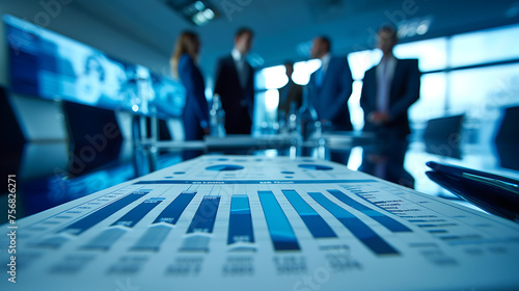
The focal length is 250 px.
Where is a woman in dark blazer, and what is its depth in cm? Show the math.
Position in the image: (191, 85)
Endpoints: (184, 32), (198, 138)
Span in pixels = √((198 - 184)² + (138 - 32)²) = 107 px
Real span ≈ 90.3 cm
Distance from the camera = focal length · real span / span in pixels = 250 · 90.3 / 107 = 211.0 cm
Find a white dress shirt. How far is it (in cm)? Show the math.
Position in the image: (384, 82)
Endpoints: (381, 111), (387, 56)
Span in pixels = √((387 - 381)² + (111 - 56)²) = 55 px
Real span ≈ 47.9 cm
Distance from the camera = focal length · real span / span in pixels = 250 · 47.9 / 55 = 217.7 cm
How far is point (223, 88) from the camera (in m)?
2.33
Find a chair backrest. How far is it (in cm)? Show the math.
Position in the image: (91, 135)
Endpoints: (81, 104), (102, 164)
Span in pixels = √((102 - 81)² + (164 - 104)²) = 64 px
Real span ≈ 39.8 cm
Distance from the camera = focal length · real span / span in pixels = 250 · 39.8 / 64 = 155.5 cm
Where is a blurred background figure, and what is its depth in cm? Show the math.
Position in the image: (389, 89)
Endpoints: (387, 137), (392, 27)
Span in pixels = √((392 - 387)² + (137 - 27)²) = 110 px
Real span ≈ 93.1 cm
Distance from the camera = focal length · real span / span in pixels = 250 · 93.1 / 110 = 211.6 cm
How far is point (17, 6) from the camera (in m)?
2.56
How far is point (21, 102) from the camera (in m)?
2.52
